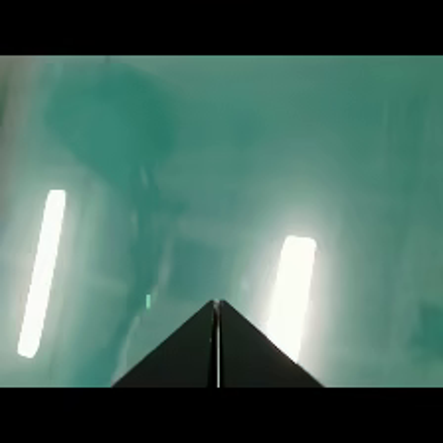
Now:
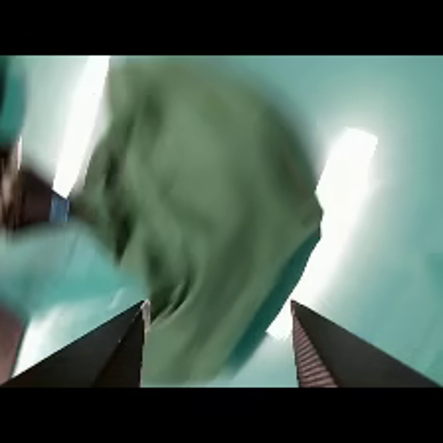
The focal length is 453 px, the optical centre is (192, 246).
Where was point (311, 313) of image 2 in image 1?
on the gripper
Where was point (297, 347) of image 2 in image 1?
on the gripper
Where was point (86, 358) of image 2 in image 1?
on the gripper
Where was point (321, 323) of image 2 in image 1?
on the gripper
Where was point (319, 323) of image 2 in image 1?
on the gripper
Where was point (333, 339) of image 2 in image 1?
on the gripper
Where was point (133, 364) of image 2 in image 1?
on the gripper
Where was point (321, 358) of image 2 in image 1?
on the gripper
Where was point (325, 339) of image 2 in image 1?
on the gripper
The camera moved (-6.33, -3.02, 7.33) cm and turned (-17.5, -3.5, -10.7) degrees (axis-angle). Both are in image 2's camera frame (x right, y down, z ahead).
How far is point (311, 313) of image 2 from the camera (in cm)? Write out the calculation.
Same point in image 1: it moves with the camera, so can't triangulate
Estimated depth ≈ 15.3 cm
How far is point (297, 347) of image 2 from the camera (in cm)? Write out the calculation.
Same point in image 1: it moves with the camera, so can't triangulate
Estimated depth ≈ 15.8 cm
